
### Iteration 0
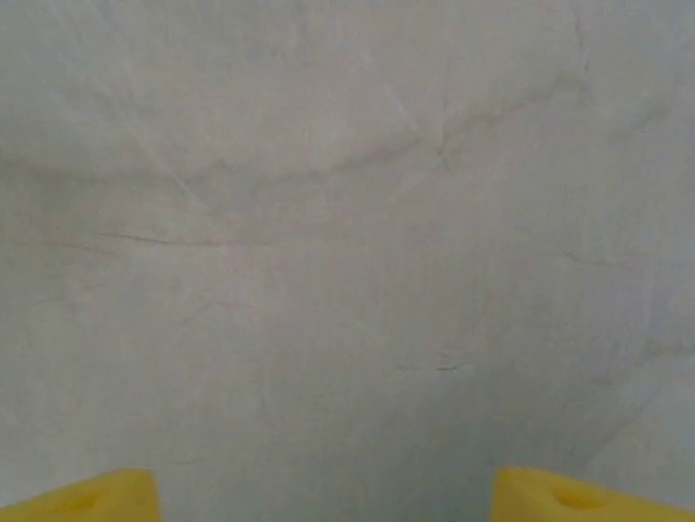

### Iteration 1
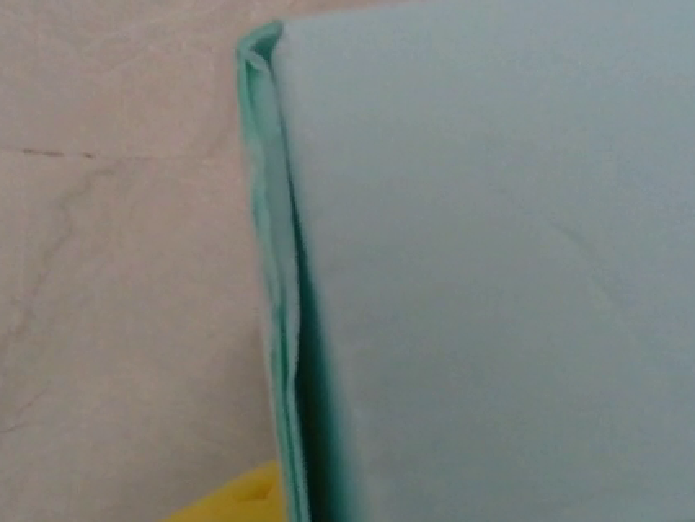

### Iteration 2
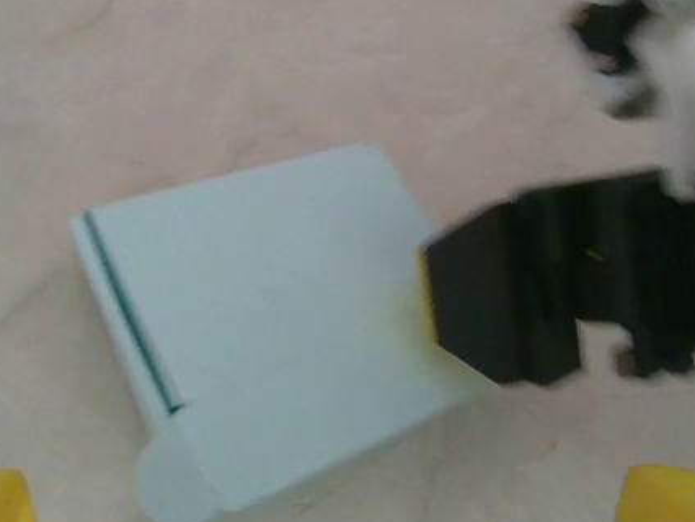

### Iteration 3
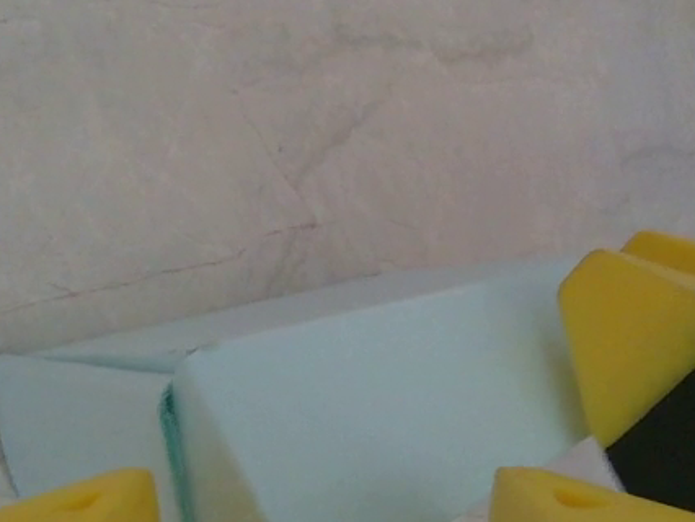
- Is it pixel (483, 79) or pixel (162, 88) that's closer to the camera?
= pixel (162, 88)
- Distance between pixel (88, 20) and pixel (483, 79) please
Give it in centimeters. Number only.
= 20.6
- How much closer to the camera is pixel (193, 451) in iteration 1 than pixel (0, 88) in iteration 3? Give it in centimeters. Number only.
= 3.1
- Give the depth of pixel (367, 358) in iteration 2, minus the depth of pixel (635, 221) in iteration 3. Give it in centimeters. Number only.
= -19.9
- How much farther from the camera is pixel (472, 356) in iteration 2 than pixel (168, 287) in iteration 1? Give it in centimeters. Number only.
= 6.7
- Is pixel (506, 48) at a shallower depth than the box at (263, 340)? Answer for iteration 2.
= nope
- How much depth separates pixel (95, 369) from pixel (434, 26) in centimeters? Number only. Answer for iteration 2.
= 21.4
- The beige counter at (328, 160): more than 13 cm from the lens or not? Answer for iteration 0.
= yep
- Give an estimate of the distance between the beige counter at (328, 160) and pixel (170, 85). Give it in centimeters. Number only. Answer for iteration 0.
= 4.5
